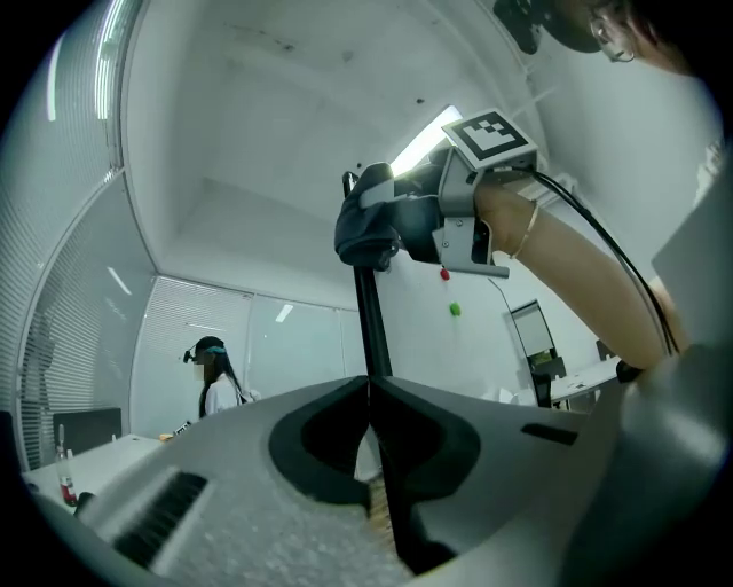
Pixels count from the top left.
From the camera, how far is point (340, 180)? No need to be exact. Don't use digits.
two hundred eleven centimetres
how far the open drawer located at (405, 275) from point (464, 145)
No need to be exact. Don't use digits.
not in view
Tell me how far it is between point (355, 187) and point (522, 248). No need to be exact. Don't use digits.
twenty-one centimetres
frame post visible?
yes
